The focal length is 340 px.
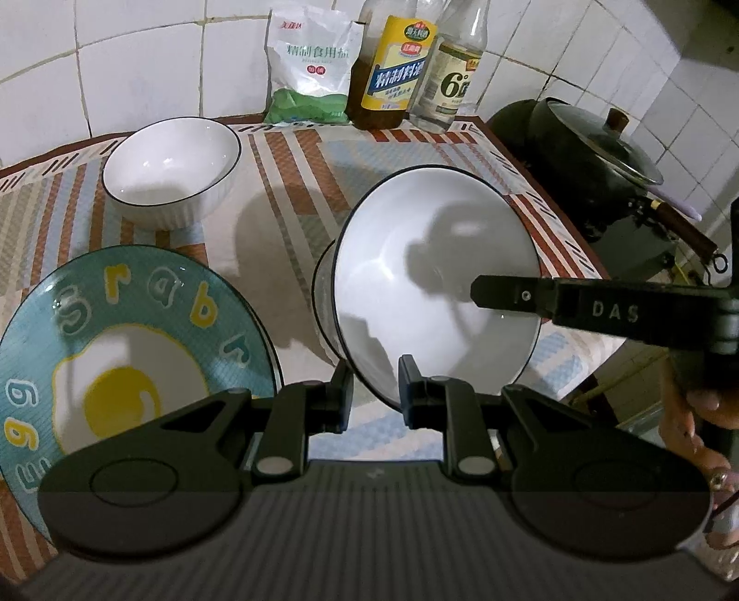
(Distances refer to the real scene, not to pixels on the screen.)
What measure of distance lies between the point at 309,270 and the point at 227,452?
21.3 centimetres

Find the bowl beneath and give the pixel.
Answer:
(324, 295)

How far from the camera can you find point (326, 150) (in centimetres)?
37.1

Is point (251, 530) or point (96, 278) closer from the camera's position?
point (251, 530)

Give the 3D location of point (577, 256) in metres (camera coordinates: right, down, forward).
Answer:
(0.273, -0.040, 0.403)

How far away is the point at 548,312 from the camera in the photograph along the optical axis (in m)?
0.132

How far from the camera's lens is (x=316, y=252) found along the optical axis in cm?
28.7

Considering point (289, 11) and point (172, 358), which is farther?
point (289, 11)

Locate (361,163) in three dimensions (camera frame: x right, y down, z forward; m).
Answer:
(-0.013, -0.138, 0.372)

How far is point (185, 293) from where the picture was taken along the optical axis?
0.195 metres

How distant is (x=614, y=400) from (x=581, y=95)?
1.057 meters

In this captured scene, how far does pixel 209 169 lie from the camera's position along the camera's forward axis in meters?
0.281

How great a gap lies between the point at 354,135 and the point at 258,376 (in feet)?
1.094

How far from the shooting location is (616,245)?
55.5 cm

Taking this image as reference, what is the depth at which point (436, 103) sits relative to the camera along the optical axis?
0.425 metres

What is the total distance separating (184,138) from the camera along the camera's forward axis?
0.859 ft

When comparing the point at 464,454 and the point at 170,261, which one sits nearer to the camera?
the point at 464,454

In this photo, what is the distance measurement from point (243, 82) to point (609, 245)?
666 millimetres
